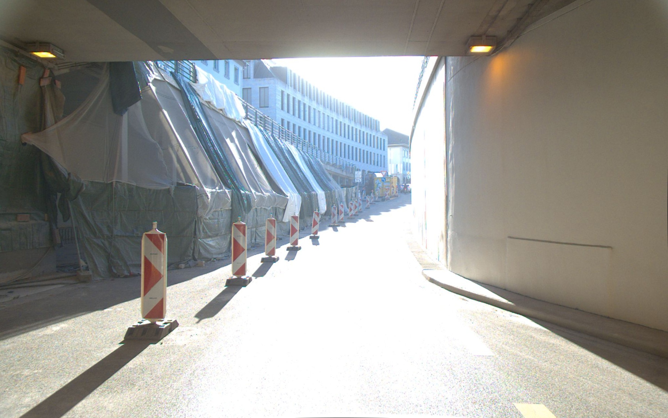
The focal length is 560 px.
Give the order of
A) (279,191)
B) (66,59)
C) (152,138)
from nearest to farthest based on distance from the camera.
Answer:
1. (66,59)
2. (152,138)
3. (279,191)

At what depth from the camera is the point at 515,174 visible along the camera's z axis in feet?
32.3

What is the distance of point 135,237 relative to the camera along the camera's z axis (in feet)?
42.6

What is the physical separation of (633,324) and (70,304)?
814cm

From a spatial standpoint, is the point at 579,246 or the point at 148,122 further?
the point at 148,122

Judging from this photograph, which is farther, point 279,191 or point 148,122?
point 279,191

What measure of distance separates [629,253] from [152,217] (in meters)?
10.3

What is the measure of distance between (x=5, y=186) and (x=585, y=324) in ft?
34.3

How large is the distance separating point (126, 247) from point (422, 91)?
10883 mm

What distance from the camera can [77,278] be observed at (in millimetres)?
11610

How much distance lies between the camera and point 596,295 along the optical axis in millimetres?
7962

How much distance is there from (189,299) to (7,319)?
108 inches

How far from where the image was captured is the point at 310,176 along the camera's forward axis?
4001cm

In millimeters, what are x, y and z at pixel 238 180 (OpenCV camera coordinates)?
(-3618, -861, 20105)

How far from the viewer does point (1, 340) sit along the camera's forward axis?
644 cm

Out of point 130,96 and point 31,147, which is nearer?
point 31,147

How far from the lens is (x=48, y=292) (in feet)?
32.8

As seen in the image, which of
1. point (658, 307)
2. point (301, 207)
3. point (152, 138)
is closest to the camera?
point (658, 307)

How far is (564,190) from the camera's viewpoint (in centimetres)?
865

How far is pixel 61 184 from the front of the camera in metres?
11.6

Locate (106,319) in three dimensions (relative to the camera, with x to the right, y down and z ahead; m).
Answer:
(-3.24, 1.51, 7.81)

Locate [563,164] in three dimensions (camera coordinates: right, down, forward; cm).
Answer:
(336, -58, 843)

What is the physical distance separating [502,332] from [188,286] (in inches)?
248
